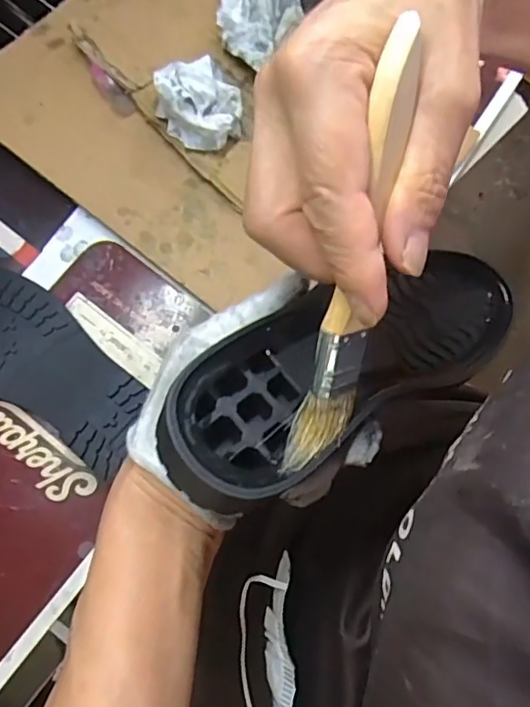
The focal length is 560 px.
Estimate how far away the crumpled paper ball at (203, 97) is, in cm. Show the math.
Edge pixels: (205, 55), (205, 152)
Actual size across the line of sight ~ 6.9 cm
Size in pixels = 152 - 55 = 97 px
Depth = focal length * actual size / size in pixels = 560 * 6.9 / 97 = 39.8 cm
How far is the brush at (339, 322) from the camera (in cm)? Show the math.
Edge pixels: (416, 13), (306, 463)
Actual size across the line of sight ~ 15.3 cm
Size in pixels = sqrt((416 - 306)**2 + (463 - 13)**2) = 463 px
Depth = focal length * actual size / size in pixels = 560 * 15.3 / 463 = 18.5 cm
